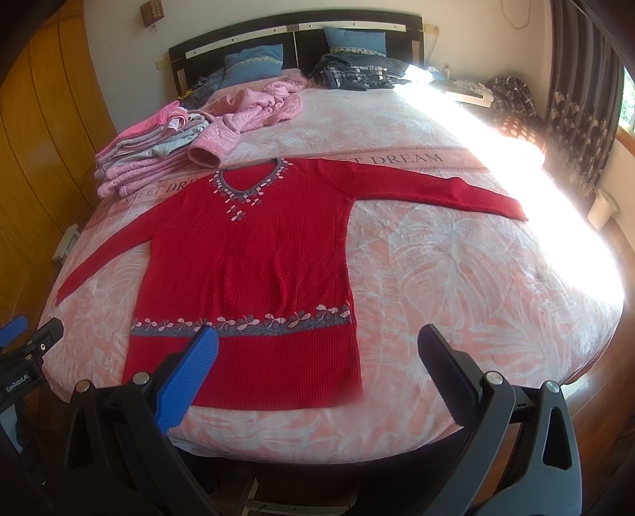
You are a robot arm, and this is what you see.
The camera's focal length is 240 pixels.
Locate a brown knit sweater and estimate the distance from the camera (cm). no brown knit sweater in view
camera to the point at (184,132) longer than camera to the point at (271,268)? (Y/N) Y
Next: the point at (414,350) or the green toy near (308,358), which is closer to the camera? not in this picture
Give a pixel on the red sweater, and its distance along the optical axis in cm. (254,255), 41 centimetres
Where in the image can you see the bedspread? (476,277)
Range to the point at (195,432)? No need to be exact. 23 centimetres
